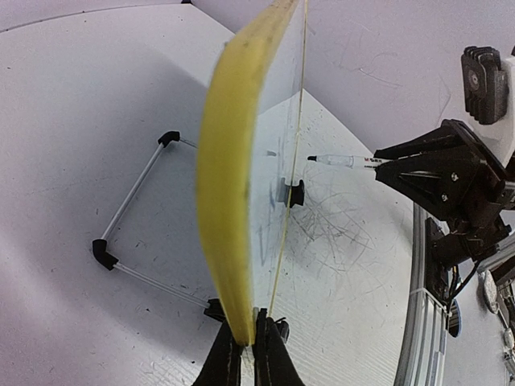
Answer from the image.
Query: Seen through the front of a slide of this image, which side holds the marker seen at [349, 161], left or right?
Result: right
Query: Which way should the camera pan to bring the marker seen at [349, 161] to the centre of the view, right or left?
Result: right
